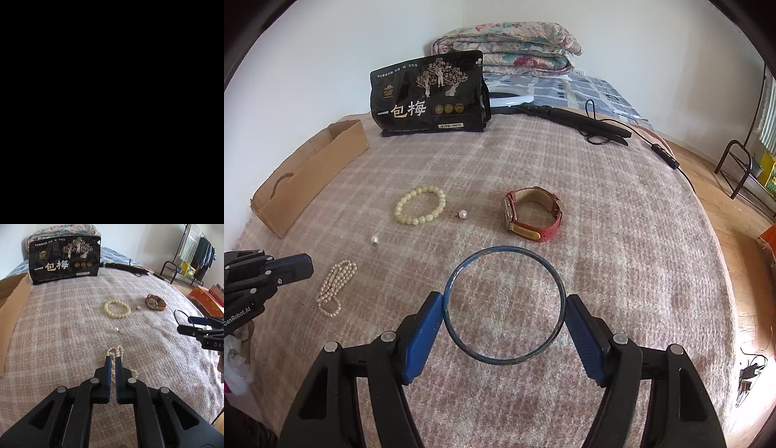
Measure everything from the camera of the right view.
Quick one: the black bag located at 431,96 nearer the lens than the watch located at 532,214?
Nope

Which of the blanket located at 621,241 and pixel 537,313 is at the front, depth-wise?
Pixel 537,313

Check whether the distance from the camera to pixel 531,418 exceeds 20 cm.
Nope

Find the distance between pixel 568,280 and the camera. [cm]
16.4 cm

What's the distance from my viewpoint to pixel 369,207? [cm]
22.1 cm

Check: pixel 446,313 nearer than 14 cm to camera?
Yep

